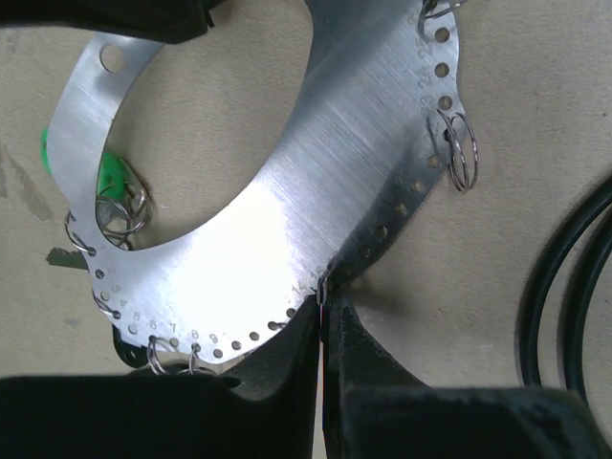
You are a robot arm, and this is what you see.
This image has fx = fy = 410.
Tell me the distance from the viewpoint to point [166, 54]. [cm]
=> 16.0 cm
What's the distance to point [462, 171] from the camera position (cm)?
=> 12.7 cm
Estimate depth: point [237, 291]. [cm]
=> 16.7 cm
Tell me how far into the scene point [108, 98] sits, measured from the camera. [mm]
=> 153 mm
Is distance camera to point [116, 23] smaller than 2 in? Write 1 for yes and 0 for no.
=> 0
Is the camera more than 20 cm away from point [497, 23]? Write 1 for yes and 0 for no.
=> 0
